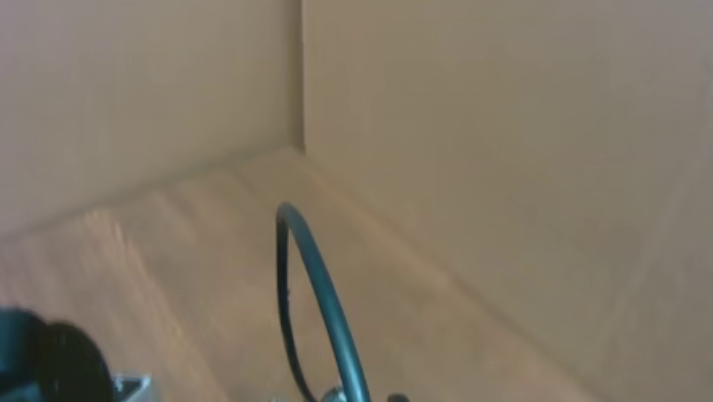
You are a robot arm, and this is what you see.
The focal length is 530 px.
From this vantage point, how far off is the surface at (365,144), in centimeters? 92.7 cm or so.
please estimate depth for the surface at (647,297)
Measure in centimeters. The surface at (647,297) sits about 55.7 cm away.
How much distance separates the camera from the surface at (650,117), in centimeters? The depth is 48.6 cm.
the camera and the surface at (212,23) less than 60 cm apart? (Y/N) N
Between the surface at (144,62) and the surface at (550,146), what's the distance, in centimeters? roughly 67.1 cm
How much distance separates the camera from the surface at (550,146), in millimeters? I'd estimate 596 mm.
